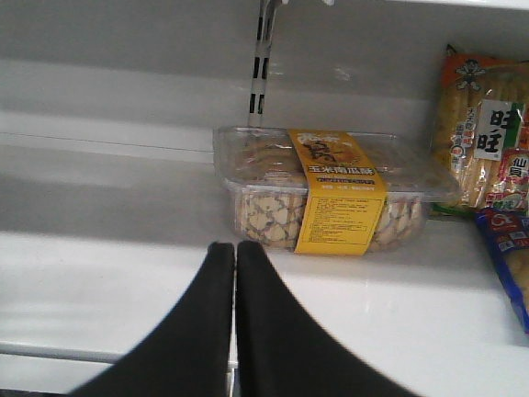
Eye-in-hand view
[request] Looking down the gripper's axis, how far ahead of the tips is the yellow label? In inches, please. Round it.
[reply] 10 in
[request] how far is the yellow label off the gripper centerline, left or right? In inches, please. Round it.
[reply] right by 4 in
